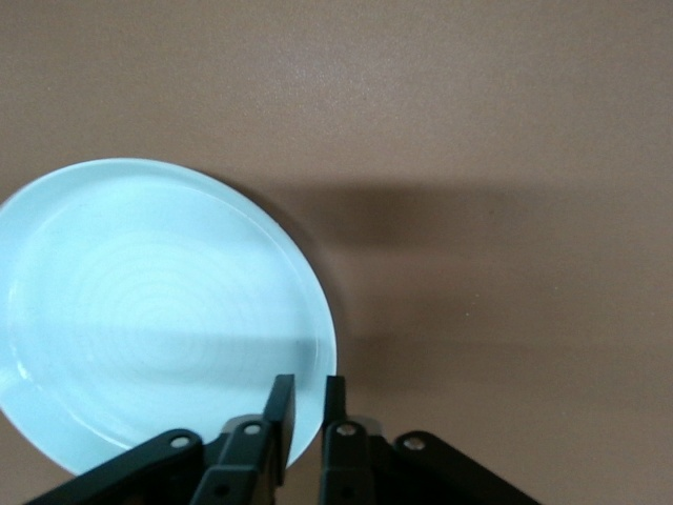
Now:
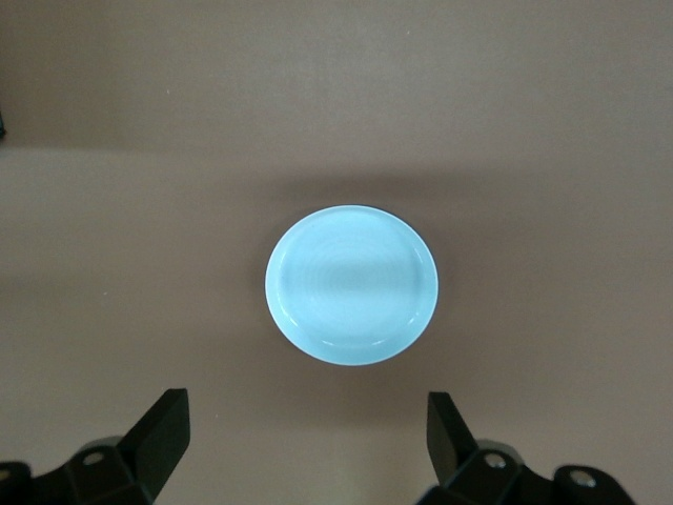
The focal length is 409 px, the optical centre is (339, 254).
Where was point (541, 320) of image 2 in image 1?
[558, 434]
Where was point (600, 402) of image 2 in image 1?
out of view
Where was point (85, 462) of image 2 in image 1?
on the gripper
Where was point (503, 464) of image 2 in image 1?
on the gripper
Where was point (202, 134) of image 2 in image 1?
out of view
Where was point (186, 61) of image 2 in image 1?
out of view
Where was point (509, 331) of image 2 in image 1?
[490, 452]
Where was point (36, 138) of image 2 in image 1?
out of view
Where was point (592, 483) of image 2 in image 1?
on the gripper
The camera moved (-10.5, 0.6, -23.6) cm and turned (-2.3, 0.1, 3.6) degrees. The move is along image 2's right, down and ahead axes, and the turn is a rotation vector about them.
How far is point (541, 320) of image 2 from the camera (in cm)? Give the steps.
Match in image 1: (558, 434)
Lens distortion: small
With the camera's turn undone = (558, 434) rotated by (2.3, -0.1, -3.6) degrees = (564, 401)
Disparity in y = 401 - 320 = 81 px
Pixels from centre = 401 - 254 = 147 px
Depth = (focal length * move down - pixels from centre * move ahead) / disparity = (409 * 0.6 - 147 * (-23.6)) / 81 = (245.4 - (-3469.2)) / 81 = 3714.6 / 81 = 45.9 cm
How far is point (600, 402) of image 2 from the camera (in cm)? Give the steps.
Match in image 1: out of view, so can't triangulate
Depth by eye ≈ 48.1 cm
